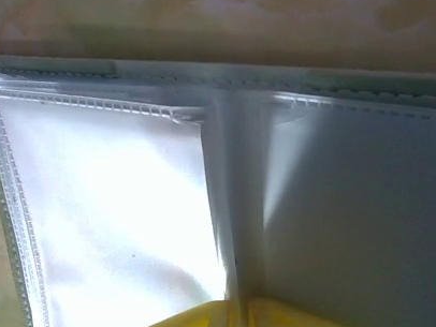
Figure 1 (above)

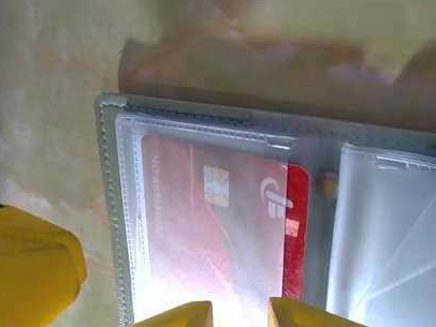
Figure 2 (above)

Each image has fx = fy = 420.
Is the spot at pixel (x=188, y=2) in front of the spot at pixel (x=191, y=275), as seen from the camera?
yes
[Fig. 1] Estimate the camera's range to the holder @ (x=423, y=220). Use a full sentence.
The distance from the camera to the holder @ (x=423, y=220) is 6.6 centimeters.
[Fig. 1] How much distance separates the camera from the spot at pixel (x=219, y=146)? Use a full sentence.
The spot at pixel (x=219, y=146) appears at a camera distance of 8.2 centimeters.
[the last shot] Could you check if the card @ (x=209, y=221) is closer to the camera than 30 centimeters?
yes
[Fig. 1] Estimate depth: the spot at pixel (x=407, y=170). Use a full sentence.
Relative to the camera, the spot at pixel (x=407, y=170) sits at a depth of 6.6 centimeters.
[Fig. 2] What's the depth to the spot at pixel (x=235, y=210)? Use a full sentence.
The spot at pixel (x=235, y=210) is at a depth of 11.8 centimeters.
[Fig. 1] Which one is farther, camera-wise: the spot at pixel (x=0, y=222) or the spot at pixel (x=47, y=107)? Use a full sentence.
Of the two, the spot at pixel (x=0, y=222) and the spot at pixel (x=47, y=107), the farther is the spot at pixel (x=0, y=222).
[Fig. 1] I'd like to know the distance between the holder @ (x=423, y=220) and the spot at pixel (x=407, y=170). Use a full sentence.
distance from the holder @ (x=423, y=220) to the spot at pixel (x=407, y=170) is roughly 0.9 centimeters
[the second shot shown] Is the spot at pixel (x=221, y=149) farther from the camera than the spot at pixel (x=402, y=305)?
yes
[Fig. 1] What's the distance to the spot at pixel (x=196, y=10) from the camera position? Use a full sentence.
From the lens, the spot at pixel (x=196, y=10) is about 8.1 centimeters away.
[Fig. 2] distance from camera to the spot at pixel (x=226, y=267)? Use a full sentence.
From the lens, the spot at pixel (x=226, y=267) is about 12.7 centimeters away.
